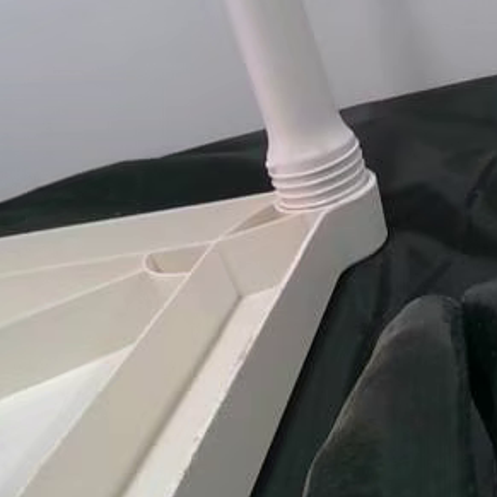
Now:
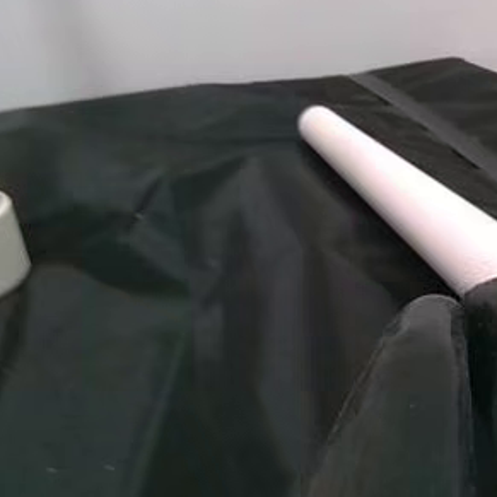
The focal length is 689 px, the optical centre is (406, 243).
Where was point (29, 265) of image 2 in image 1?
[387, 232]
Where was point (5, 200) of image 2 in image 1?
[372, 176]
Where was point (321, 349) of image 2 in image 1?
out of view
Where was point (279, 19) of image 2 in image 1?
out of view
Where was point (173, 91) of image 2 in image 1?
[490, 79]
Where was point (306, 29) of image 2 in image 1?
out of view
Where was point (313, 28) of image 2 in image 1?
out of view
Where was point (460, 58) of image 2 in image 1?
out of view
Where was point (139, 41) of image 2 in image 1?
[462, 35]
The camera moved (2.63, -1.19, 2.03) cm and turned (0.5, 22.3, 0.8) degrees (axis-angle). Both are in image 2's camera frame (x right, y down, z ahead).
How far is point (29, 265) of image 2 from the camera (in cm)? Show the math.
In image 1: (387, 232)
Lens distortion: small
Without the rotation = (387, 232) rotated by (-0.5, -22.3, -0.8) degrees = (101, 240)
Parallax in x = 101 - 29 = 72 px
Pixels from centre = 101 - 406 = -305 px
Depth = (focal length × move right - pixels from centre × move ahead) / parallax = (689 × 2.63 - (-305) × 2.03) / 72 = (1812.07 - (-619.15)) / 72 = 2431.22 / 72 = 33.8 cm
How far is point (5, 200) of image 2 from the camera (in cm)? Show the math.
In image 1: (372, 176)
Lens distortion: small
Without the rotation = (372, 176) rotated by (-0.5, -22.3, -0.8) degrees = (82, 178)
Parallax in x = 82 - 5 = 77 px
Pixels from centre = 82 - 406 = -324 px
Depth = (focal length × move right - pixels from centre × move ahead) / parallax = (689 × 2.63 - (-324) × 2.03) / 77 = (1812.07 - (-657.72)) / 77 = 2469.79 / 77 = 32.1 cm
